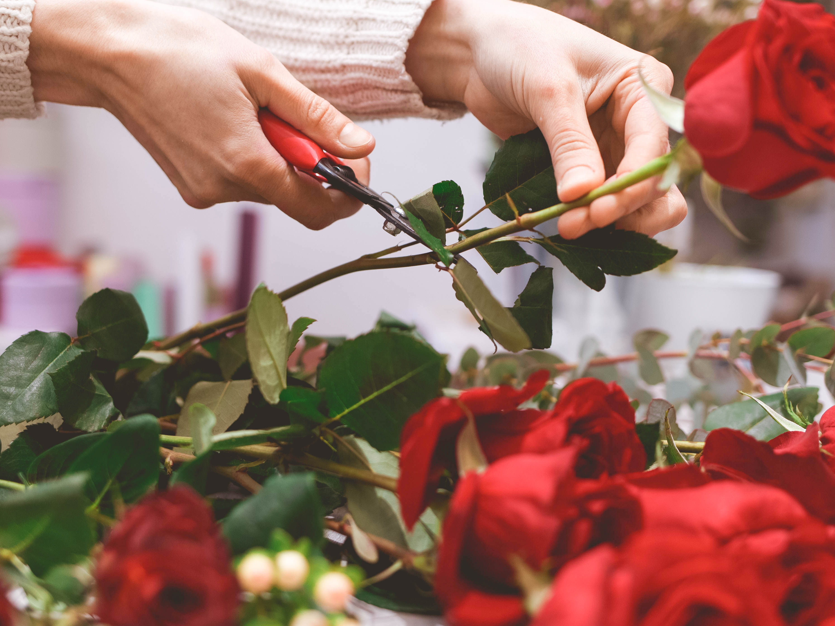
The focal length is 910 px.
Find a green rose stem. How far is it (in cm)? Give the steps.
Location: (431, 259)
Edge pixels: (153, 346), (675, 152)
Apparent span = √((675 − 153)² + (346 − 152)²) = 557 px
Physical span ≈ 17.6 cm
Distance from the camera = focal length × physical span ÷ apparent span = 910 × 17.6 ÷ 557 = 28.8 cm
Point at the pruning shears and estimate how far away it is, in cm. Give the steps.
Location: (331, 171)
Edge pixels: (260, 118), (424, 241)
Apparent span = √((424 − 260)² + (241 − 118)²) = 205 px
Physical span ≈ 8.0 cm
Distance from the camera = focal length × physical span ÷ apparent span = 910 × 8.0 ÷ 205 = 35.5 cm
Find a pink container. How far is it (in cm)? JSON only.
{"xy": [39, 298], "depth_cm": 101.2}
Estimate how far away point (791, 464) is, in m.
0.259
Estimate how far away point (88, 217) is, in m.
1.228
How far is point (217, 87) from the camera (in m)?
0.354
